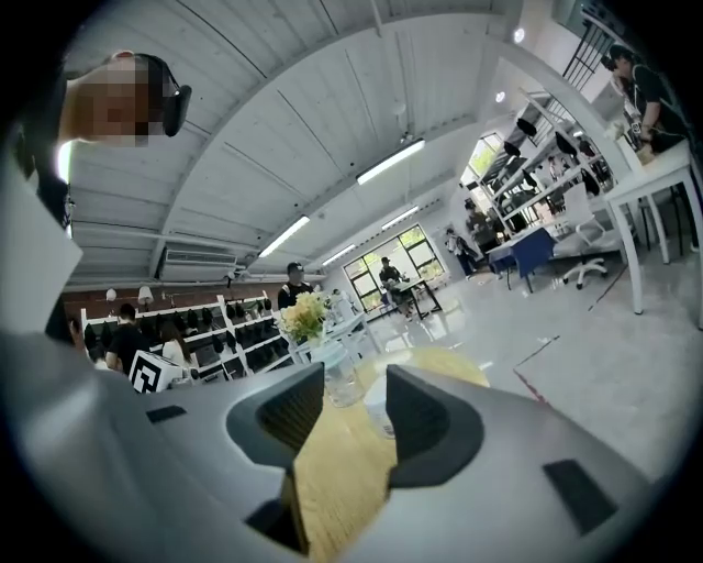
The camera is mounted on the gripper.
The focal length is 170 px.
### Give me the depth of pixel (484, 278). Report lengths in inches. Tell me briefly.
From where the picture was taken, pixel (484, 278) is about 131.7 in away.

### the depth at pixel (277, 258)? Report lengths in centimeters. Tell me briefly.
The distance from the camera to pixel (277, 258) is 407.7 cm.

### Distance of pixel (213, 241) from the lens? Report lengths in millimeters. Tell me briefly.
Pixel (213, 241) lies at roughly 2264 mm from the camera.

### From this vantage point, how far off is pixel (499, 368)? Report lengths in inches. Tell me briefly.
The estimated depth of pixel (499, 368) from the camera is 37.2 in.

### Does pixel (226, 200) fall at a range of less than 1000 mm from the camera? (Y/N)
N

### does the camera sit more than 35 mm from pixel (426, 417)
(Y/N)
Y

